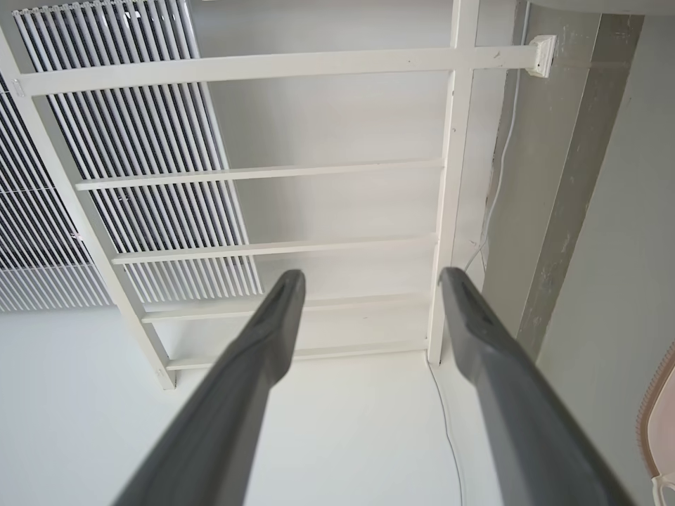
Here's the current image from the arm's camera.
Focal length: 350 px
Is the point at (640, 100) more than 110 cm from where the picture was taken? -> no
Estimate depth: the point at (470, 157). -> 0.936 m
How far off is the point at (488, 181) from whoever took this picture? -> 0.971 m
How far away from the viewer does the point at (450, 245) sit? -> 0.833 m
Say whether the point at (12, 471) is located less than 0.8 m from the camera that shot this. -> no
